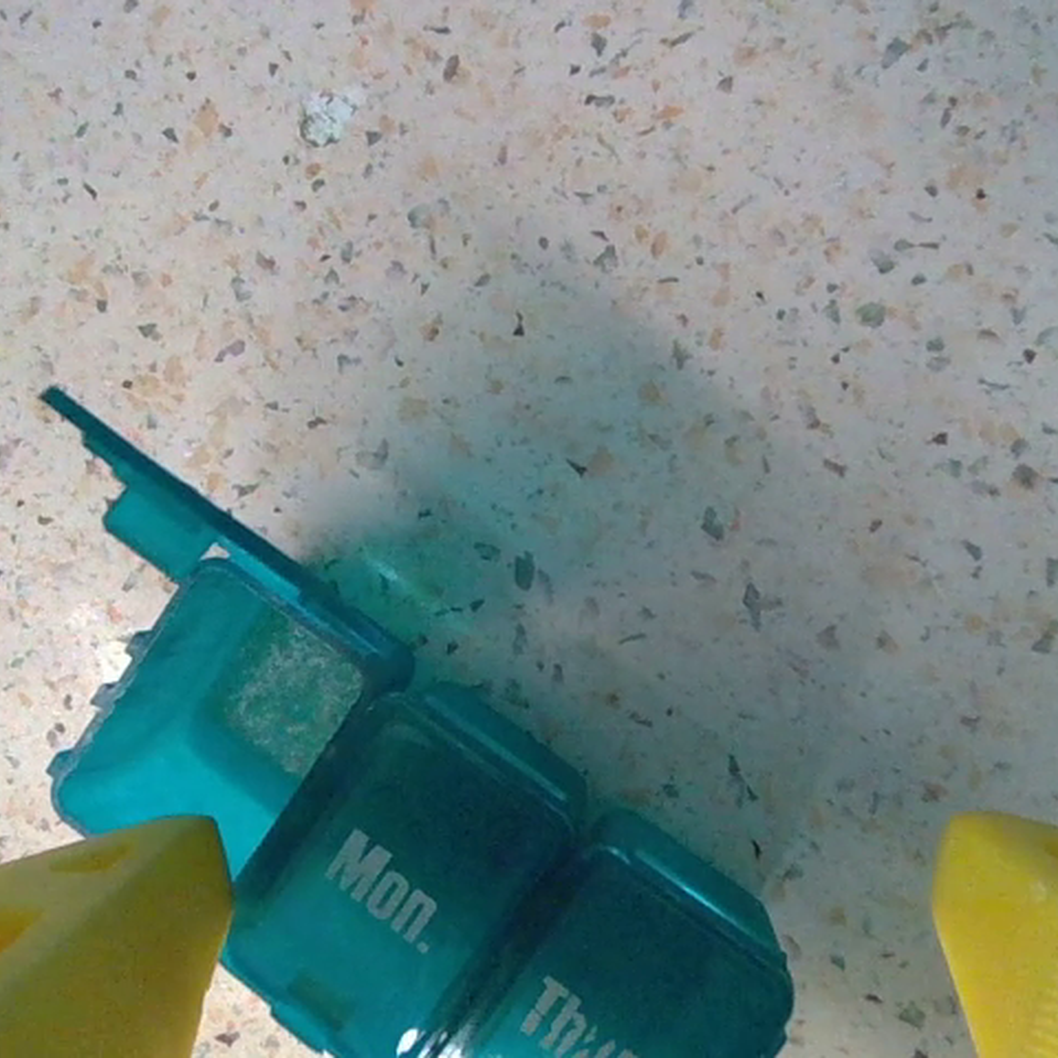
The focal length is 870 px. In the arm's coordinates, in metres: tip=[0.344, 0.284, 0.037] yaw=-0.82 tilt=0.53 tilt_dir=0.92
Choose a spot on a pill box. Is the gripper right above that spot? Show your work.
Pill box: at (441, 871)
Going straight down, the gripper lands at: (581, 848)
Offset right in the image ≈ -0.016 m
Offset up in the image ≈ -0.003 m
Image right, in the arm's axes = (cos(yaw), sin(yaw)) = (cos(-0.82), sin(-0.82)) = (0.682, -0.731)
Image up, in the arm's axes = (-sin(yaw), cos(yaw)) = (0.731, 0.682)
Move = offset right × image right + offset up × image up = -0.016 × (0.682, -0.731) + (-0.003) × (0.731, 0.682) = (-0.013, 0.010) m
Goal = tip + move = (0.344, 0.284) + (-0.013, 0.010) = (0.331, 0.294) m
Distance to move = √((-0.013)² + 0.010²) = 0.016 m
Lined up (within 0.02 m)? 0.016 < 0.02, so yes
